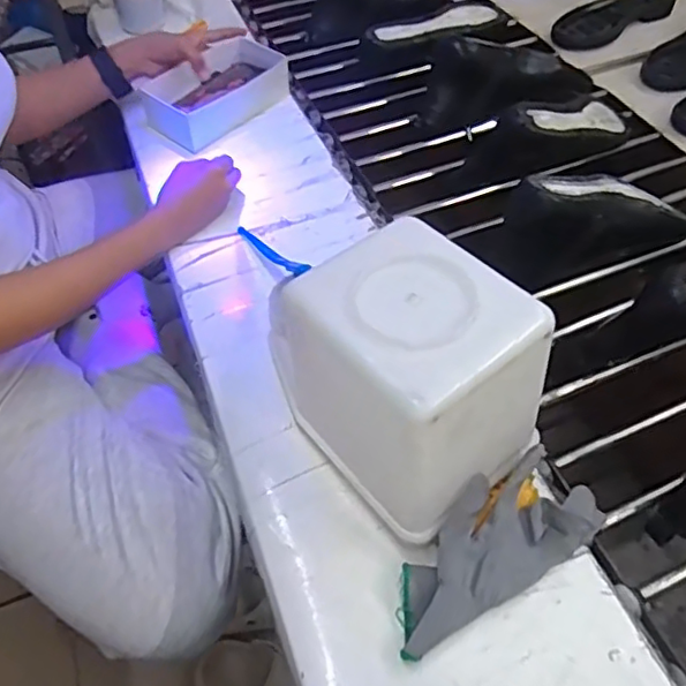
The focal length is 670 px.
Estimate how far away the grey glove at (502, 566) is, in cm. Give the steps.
Opposite edges: (400, 653), (600, 511)
Actual span: about 17.7 cm
Span in the image = sqrt((600 - 400)^2 + (653 - 511)^2) = 245 px
Distance from the camera = focal length * actual span / span in the image = 670 * 17.7 / 245 = 48.4 cm
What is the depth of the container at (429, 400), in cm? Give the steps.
Opposite edges: (314, 267), (506, 471)
Actual span: about 20.7 cm
Span in the image = sqrt((506 - 314)^2 + (471 - 267)^2) = 280 px
Distance from the camera = focal length * actual span / span in the image = 670 * 20.7 / 280 = 49.5 cm
